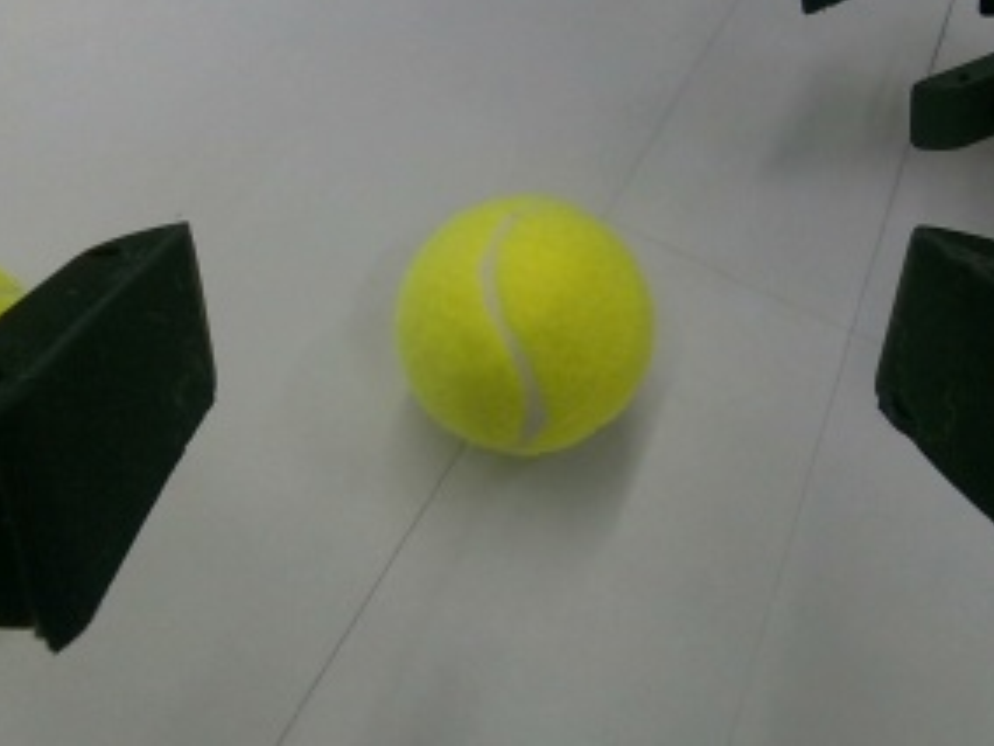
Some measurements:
**Could you tell me whether the tennis ball at (x=526, y=299) would fit into a gap 10 centimetres wide? True or false?**
True

**Could you estimate how far the tennis ball at (x=526, y=299) is from the camera? (in cm)**
The tennis ball at (x=526, y=299) sits about 17.0 centimetres away.

